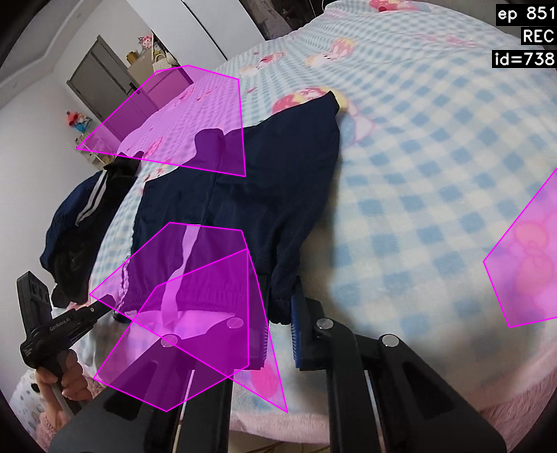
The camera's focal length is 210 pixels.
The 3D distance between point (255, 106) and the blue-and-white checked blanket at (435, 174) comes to 35.9 cm.
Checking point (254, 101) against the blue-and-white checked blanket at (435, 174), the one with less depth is the blue-and-white checked blanket at (435, 174).
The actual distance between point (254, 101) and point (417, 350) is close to 46.7 cm.
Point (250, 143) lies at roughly 23.9 cm from the camera.
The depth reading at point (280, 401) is 10.1 cm.
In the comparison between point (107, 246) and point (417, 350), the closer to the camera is point (417, 350).
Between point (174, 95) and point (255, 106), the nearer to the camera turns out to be point (255, 106).
